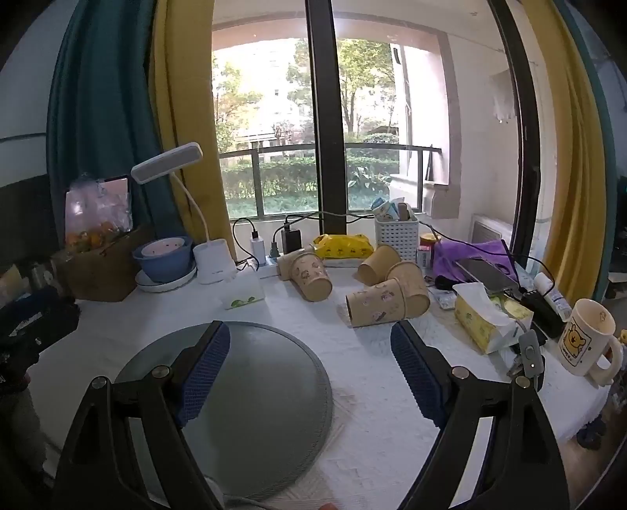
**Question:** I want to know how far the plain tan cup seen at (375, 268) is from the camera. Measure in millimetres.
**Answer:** 466 mm.

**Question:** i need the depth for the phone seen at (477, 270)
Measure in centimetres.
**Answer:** 40.6 cm.

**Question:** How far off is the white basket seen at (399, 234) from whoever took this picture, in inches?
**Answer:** 20.4 in.

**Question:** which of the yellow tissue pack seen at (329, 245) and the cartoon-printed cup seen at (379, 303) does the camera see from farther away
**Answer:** The yellow tissue pack.

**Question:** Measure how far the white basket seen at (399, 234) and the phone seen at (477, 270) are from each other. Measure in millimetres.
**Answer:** 195 mm.

